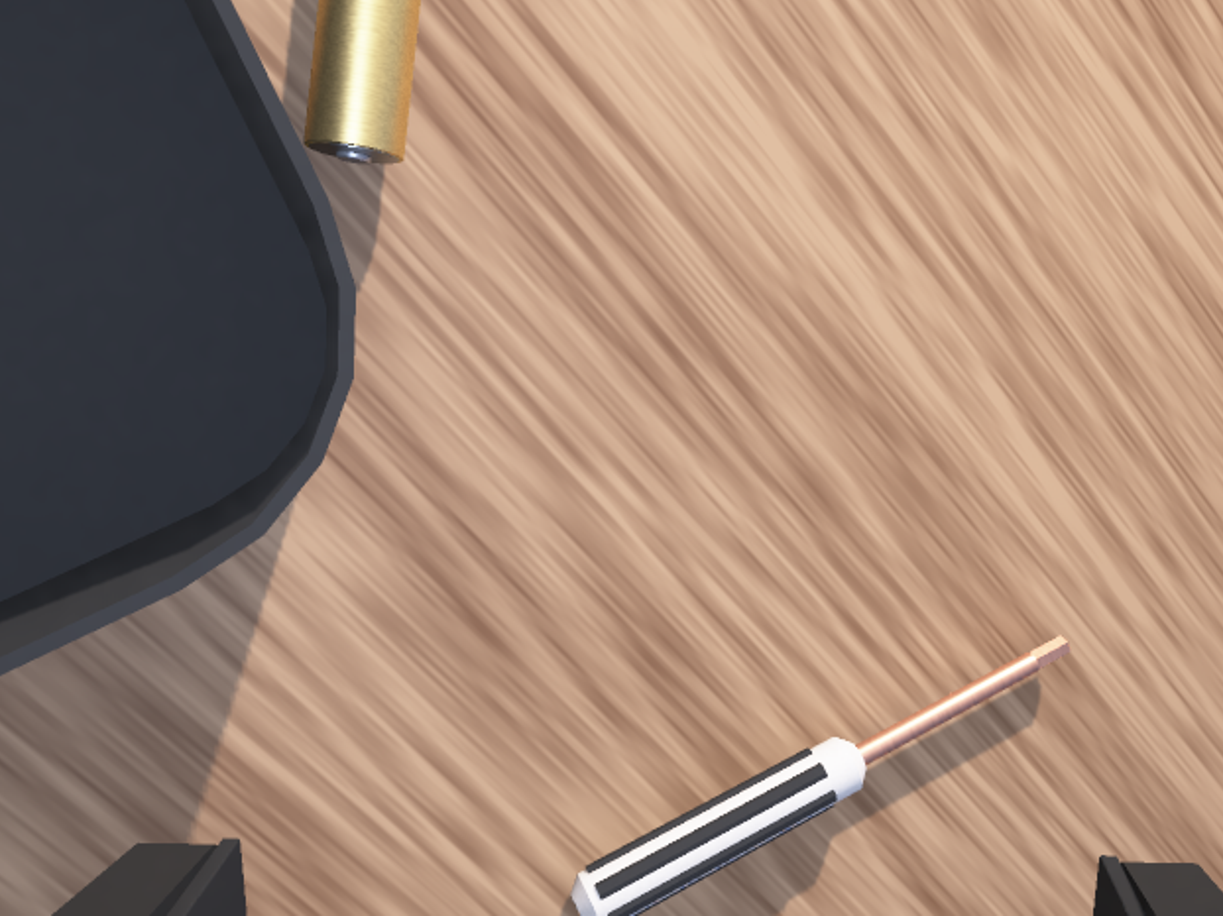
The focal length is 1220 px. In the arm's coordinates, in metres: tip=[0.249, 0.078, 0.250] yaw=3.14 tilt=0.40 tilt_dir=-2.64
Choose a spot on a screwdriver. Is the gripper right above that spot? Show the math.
Screwdriver: pixel (769, 804)
Going straight down, the gripper lands at: (452, 575)
Error right in the image ≈ 0.067 m
Error up in the image ≈ -0.052 m
Image right, in the arm's axes = (cos(yaw), sin(yaw)) = (cos(3.14), sin(3.14)) = (-1.000, 0.002)
Image up, in the arm's axes = (-sin(yaw), cos(yaw)) = (-0.002, -1.000)
Move = error right * image right + error up * image up = 0.067 * (-1.000, 0.002) + (-0.052) * (-0.002, -1.000) = (-0.067, 0.052) m
New position = tip + move = (0.249, 0.078) + (-0.067, 0.052) = (0.182, 0.130) m
Length of the move = sqrt((-0.067)^2 + 0.052^2) = 0.085 m
Lined up (within 0.02 m)? 0.085 >= 0.02, so no
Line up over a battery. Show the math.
Battery: pixel (362, 65)
Going straight down, the gripper lands at: (452, 575)
Error right in the image ≈ -0.018 m
Error up in the image ≈ 0.099 m
Image right, in the arm's axes = (cos(yaw), sin(yaw)) = (cos(3.14), sin(3.14)) = (-1.000, 0.002)
Image up, in the arm's axes = (-sin(yaw), cos(yaw)) = (-0.002, -1.000)
Move = error right * image right + error up * image up = -0.018 * (-1.000, 0.002) + 0.099 * (-0.002, -1.000) = (0.018, -0.099) m
New position = tip + move = (0.249, 0.078) + (0.018, -0.099) = (0.267, -0.021) m
Length of the move = sqrt(0.018^2 + (-0.099)^2) = 0.101 m
Lined up before the move (within 0.02 m)? 0.101 >= 0.02, so no
